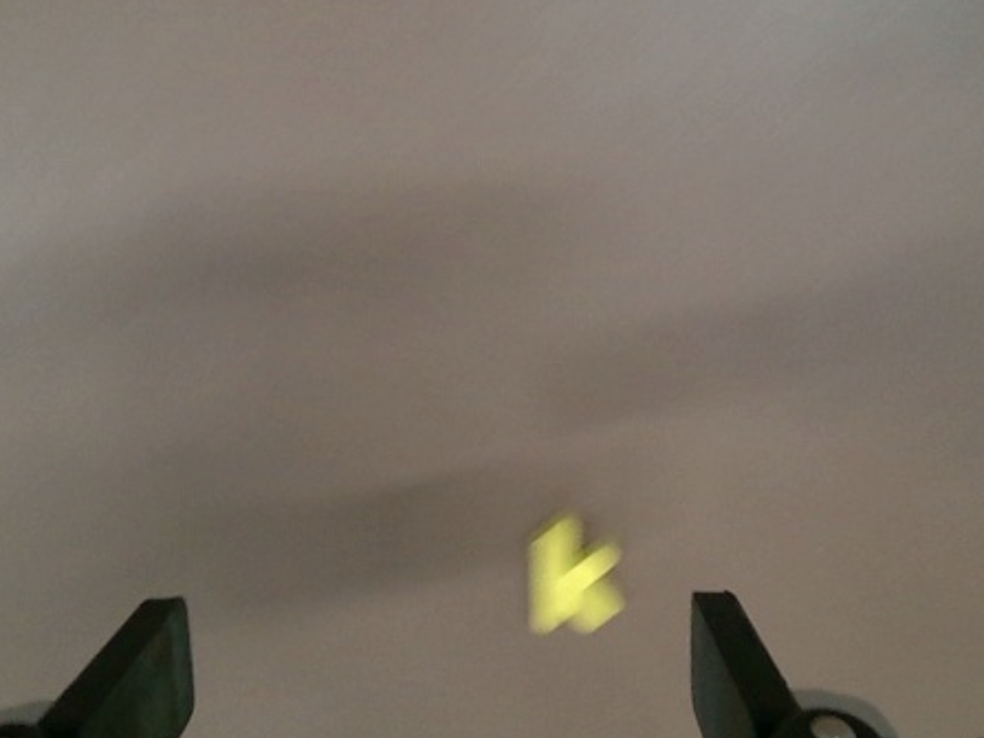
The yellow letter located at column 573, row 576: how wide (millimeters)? In reality, the yellow letter located at column 573, row 576 is 27 mm wide.
